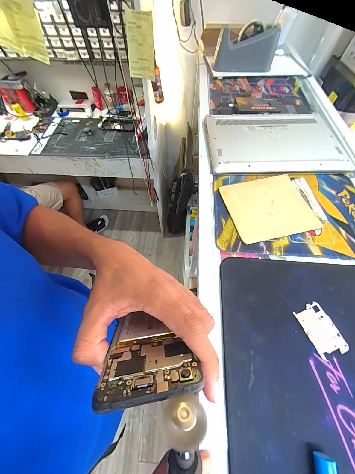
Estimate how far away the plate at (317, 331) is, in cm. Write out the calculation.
Endpoints: (308, 303), (341, 354)
Physical span ≈ 8.5 cm
Apparent span = √((341 − 308)² + (354 − 303)²) = 61 px
Focal length ≈ 180 px
Distance from the camera = focal length × physical span ÷ apparent span = 180 × 8.5 ÷ 61 = 25.1 cm
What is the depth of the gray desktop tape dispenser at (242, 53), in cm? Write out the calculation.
Endpoints: (215, 50), (275, 50)
Physical span ≈ 20.9 cm
Apparent span = 275 − 215 = 60 px
Distance from the camera = focal length × physical span ÷ apparent span = 180 × 20.9 ÷ 60 = 62.7 cm
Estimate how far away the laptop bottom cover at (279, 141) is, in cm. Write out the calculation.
Endpoints: (207, 147), (341, 144)
Physical span ≈ 32.7 cm
Apparent span = √((341 − 207)² + (147 − 144)²) = 134 px
Distance from the camera = focal length × physical span ÷ apparent span = 180 × 32.7 ÷ 134 = 43.9 cm
